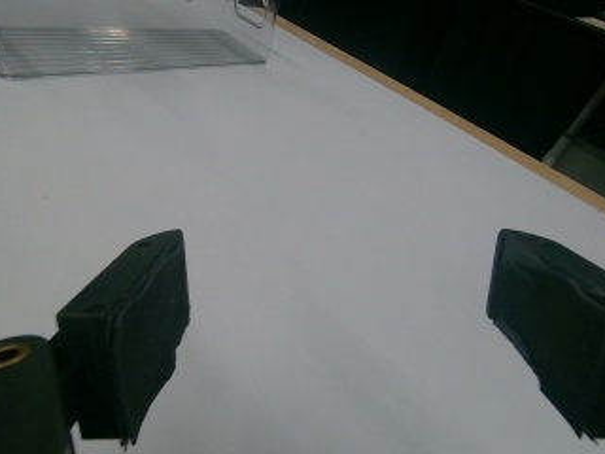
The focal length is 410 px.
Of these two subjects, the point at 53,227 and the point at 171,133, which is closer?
the point at 53,227

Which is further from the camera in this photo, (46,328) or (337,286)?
(337,286)

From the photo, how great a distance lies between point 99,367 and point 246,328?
5.07 inches

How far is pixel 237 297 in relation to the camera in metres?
0.20

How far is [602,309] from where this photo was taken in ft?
0.21

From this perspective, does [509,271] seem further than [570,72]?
No

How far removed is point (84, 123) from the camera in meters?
0.28

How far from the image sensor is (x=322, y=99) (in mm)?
412

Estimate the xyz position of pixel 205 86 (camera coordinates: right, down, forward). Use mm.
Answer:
(-86, -125, 365)

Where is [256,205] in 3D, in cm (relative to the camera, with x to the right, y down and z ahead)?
(-2.9, -1.4, 25.8)

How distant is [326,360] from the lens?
7.40 inches

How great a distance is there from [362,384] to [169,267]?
0.425 feet

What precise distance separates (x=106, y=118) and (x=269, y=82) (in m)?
0.17

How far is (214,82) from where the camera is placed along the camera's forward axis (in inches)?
14.83

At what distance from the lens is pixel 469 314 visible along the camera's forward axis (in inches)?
9.22

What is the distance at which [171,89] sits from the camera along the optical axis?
344 mm

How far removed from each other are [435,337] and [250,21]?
1.173 feet

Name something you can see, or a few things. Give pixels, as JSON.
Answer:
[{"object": "clear tray", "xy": [118, 42]}]
